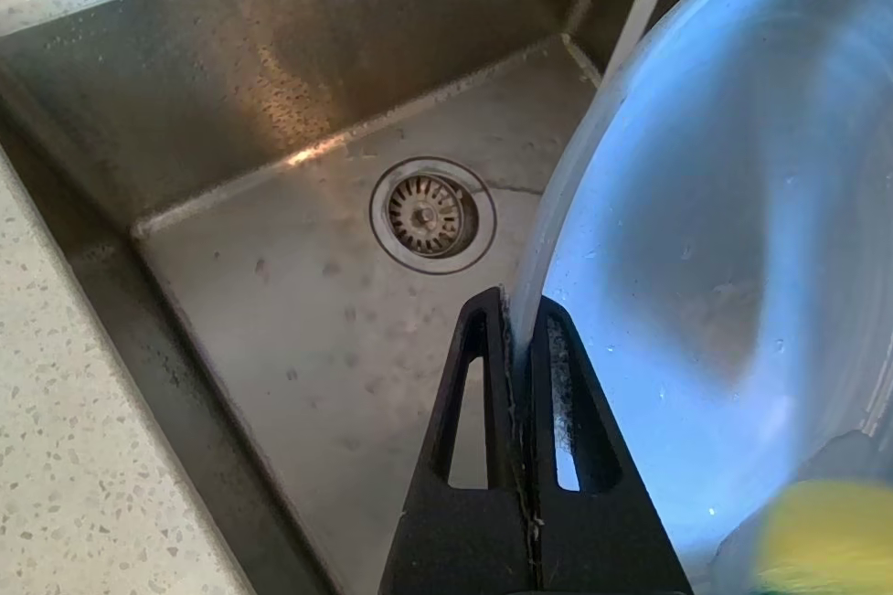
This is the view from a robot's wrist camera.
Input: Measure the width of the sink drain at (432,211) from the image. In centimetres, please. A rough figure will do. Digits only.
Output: 11
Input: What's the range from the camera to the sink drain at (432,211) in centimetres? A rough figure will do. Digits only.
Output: 53
